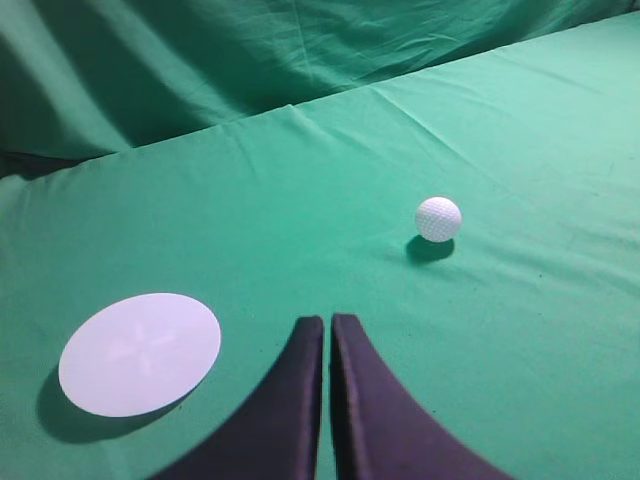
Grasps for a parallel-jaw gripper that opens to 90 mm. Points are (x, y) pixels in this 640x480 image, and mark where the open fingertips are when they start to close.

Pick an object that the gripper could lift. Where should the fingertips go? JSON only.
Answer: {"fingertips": [[404, 232], [473, 232]]}

